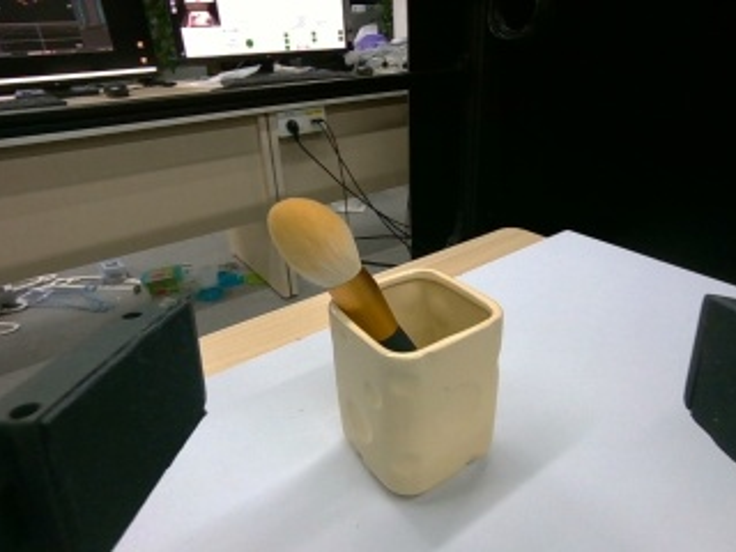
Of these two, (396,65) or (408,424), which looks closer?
(408,424)

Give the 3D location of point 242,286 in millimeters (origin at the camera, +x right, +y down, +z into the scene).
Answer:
(-492, 41, 2023)

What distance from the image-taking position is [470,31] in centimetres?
127.6

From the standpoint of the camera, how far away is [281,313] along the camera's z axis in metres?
0.55

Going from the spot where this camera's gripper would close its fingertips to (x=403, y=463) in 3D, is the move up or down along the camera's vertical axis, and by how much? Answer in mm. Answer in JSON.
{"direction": "down", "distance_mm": 98}

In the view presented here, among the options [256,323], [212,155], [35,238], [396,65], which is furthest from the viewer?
[396,65]

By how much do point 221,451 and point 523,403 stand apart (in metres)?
0.22

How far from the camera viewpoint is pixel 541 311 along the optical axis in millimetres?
481

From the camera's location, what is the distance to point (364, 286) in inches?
11.07

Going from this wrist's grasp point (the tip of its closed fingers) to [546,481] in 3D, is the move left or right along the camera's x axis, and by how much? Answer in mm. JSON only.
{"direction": "right", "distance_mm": 93}

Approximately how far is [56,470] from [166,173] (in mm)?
1567

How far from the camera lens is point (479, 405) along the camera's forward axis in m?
0.29

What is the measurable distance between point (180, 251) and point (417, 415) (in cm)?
216.9

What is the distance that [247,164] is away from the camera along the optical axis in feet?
5.28

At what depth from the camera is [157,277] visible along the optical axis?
1996mm

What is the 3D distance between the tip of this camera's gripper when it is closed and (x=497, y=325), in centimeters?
17.1

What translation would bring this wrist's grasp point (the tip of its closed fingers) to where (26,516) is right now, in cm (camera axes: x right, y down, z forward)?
(-5.7, 2.0, -5.2)

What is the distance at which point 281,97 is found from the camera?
1125 millimetres

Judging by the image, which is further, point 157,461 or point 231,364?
point 231,364

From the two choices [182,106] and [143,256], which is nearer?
[182,106]

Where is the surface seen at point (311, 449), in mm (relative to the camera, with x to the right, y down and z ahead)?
(-38, 118, 342)

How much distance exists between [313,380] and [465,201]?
112.1cm

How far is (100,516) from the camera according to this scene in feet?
0.22

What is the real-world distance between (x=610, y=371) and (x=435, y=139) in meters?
1.15

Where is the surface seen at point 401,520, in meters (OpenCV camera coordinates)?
(0.020, 0.142, 0.287)

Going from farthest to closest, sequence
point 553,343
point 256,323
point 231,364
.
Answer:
point 256,323 > point 231,364 > point 553,343

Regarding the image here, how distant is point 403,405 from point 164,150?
1.41 meters
